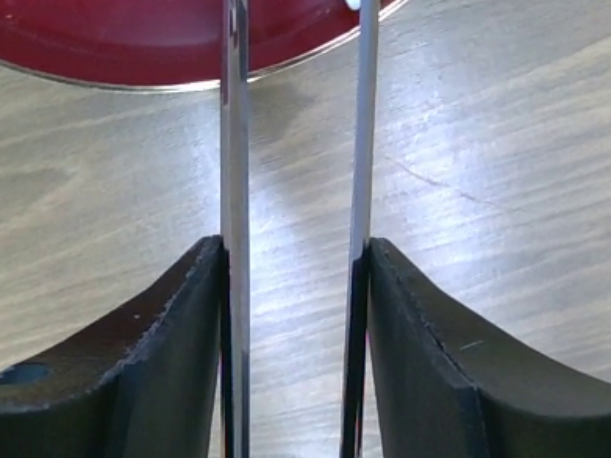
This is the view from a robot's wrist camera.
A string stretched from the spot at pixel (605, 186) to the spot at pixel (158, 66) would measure 19 cm.
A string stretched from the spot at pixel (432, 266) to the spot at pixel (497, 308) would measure 4 cm.
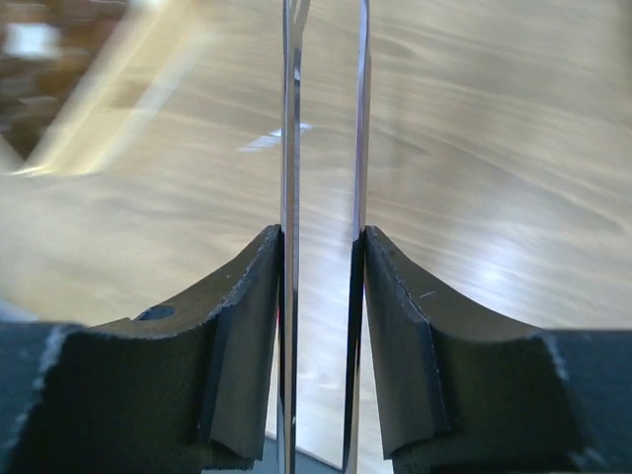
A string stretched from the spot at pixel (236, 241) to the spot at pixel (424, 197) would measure 15 cm.
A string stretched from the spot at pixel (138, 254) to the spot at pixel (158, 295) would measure 4 cm.
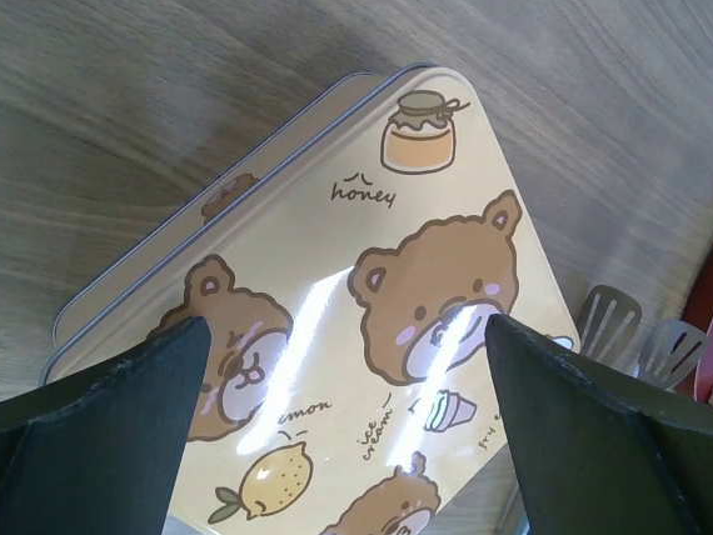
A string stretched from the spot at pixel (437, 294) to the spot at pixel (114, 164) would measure 13 cm.
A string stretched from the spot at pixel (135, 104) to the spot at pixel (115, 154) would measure 2 cm.
